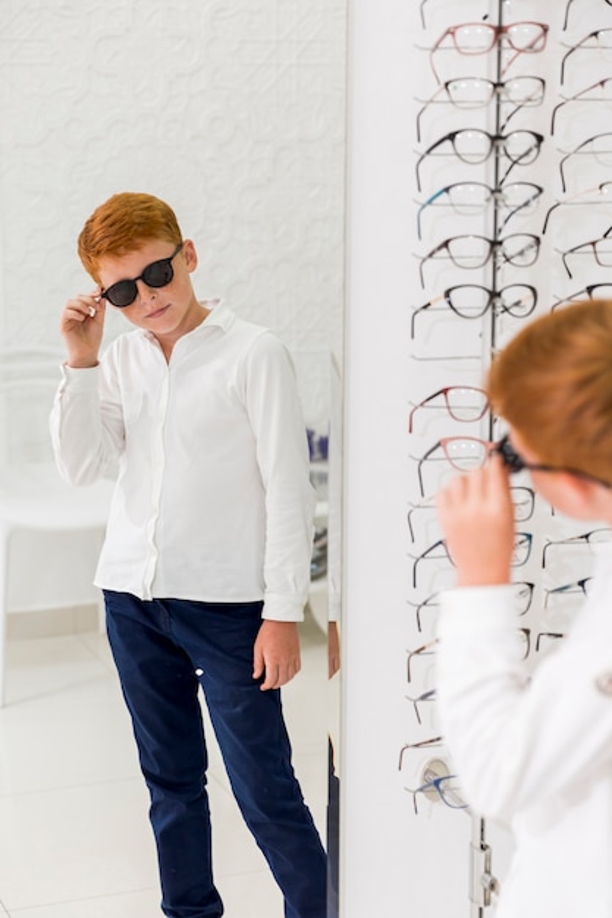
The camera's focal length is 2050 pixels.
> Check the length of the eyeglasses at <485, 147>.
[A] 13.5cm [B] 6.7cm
A
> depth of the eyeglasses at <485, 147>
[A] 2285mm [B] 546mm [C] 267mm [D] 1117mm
A
